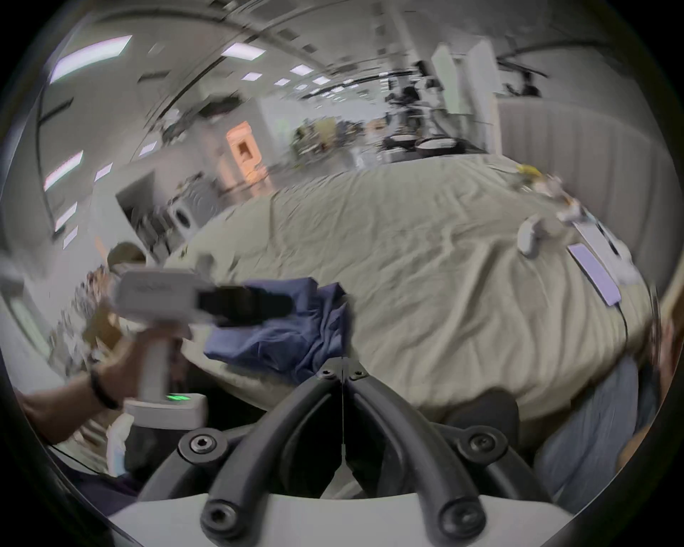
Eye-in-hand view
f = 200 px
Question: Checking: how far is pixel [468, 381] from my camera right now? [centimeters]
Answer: Around 18.4 cm

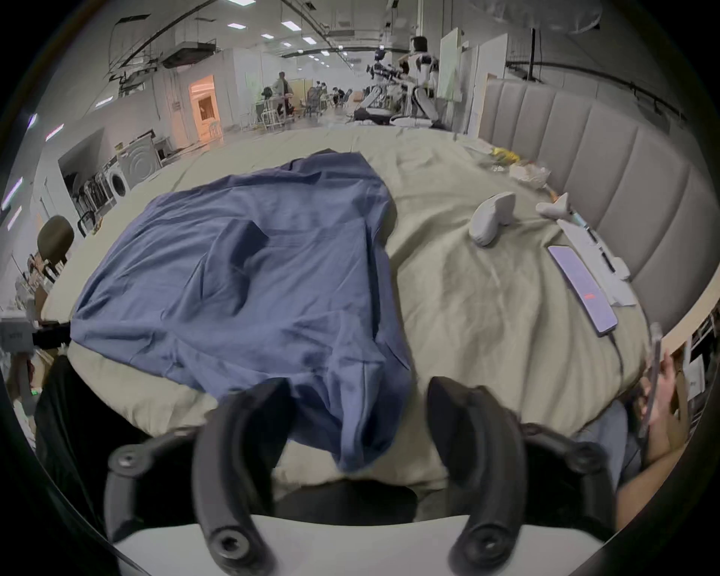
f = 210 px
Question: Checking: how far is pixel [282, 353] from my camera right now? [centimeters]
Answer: Around 14.4 cm

